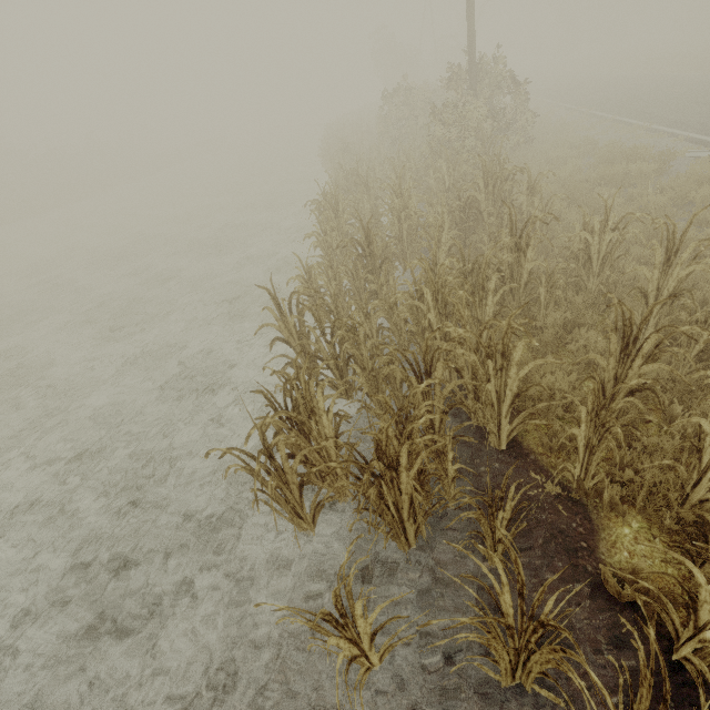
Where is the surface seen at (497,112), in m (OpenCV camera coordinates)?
(5.04, -8.57, 12.55)

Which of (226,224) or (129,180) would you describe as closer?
(226,224)

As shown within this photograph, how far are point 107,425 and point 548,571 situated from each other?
22.9 ft

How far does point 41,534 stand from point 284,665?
3.99 meters

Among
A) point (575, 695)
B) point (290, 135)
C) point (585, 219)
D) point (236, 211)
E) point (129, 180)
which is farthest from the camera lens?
point (290, 135)

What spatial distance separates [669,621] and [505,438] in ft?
6.25

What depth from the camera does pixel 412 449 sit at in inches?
120

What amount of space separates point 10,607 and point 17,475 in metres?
2.52

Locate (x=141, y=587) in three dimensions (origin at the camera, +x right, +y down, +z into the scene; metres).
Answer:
(-2.37, 2.58, 3.94)

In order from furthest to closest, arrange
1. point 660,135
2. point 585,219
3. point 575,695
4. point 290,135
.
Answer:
point 290,135 > point 660,135 > point 585,219 > point 575,695

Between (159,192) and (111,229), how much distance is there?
1325 cm

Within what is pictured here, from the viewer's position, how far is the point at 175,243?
1571 cm

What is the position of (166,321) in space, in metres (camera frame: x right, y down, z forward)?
(-4.97, -0.89, 9.38)

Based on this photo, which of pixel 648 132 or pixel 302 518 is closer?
pixel 302 518

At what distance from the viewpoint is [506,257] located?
209 inches

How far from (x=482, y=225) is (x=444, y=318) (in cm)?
477

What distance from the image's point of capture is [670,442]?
3467 millimetres

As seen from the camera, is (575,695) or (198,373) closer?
(575,695)

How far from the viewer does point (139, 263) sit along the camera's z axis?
14281mm

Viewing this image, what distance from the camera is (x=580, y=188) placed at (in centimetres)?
921

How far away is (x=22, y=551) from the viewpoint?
4.62 metres
